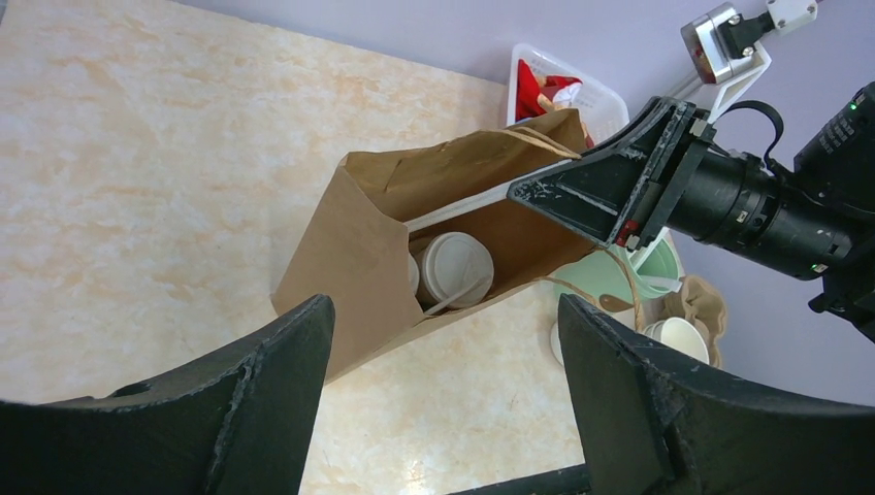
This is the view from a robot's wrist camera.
[request] From the tips of the fingers, how far forward along the approach axis is the bag at 390,186 (centimetres)? Return JSON.
[reply] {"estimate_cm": 17.1}
[request] Camera view: the bag at 390,186 left or right of the gripper? Return JSON.
[reply] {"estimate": "left"}
